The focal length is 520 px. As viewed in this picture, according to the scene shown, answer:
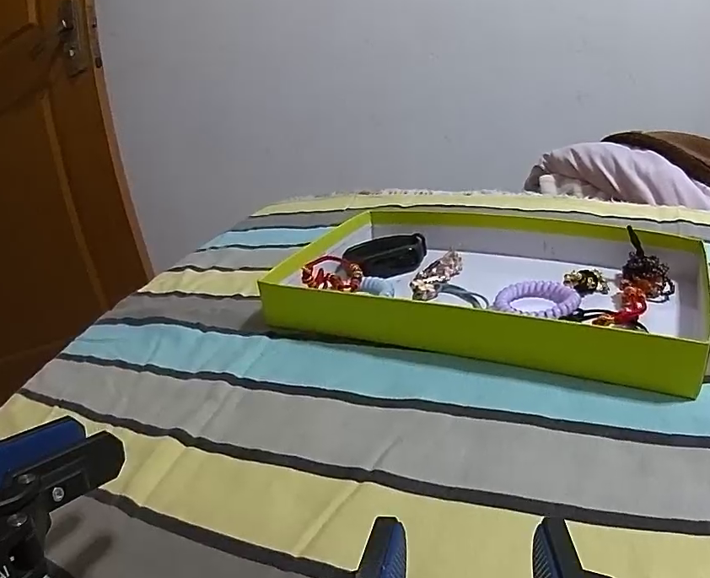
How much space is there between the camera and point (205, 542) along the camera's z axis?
0.20 meters

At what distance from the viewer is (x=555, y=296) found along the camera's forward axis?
12.56 inches

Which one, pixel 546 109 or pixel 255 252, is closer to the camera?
pixel 255 252

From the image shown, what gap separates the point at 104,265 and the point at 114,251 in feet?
0.16

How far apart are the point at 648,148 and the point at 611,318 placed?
0.58 meters

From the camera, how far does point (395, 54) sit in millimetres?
1322

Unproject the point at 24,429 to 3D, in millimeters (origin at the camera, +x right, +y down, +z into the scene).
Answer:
(-248, 82, 315)

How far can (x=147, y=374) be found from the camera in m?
0.34

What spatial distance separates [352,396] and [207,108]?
1.29 metres

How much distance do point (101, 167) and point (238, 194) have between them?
0.47m

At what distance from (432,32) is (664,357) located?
1.31 meters

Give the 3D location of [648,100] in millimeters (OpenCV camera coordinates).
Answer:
(871, -648, 1383)

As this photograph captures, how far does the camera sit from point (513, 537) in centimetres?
17.2

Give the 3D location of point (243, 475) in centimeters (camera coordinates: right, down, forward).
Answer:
(-5.6, 8.6, 23.4)

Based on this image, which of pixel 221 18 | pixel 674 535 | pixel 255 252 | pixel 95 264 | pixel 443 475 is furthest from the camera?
pixel 221 18

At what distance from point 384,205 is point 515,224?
0.683 ft

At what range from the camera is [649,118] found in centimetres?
140.5

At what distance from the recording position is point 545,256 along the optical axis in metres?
0.39

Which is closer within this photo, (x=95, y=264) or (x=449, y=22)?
(x=95, y=264)

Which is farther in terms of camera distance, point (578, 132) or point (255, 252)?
point (578, 132)

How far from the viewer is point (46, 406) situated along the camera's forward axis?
336 mm

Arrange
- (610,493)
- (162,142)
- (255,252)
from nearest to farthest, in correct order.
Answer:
(610,493) < (255,252) < (162,142)

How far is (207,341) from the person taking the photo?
36.5 cm
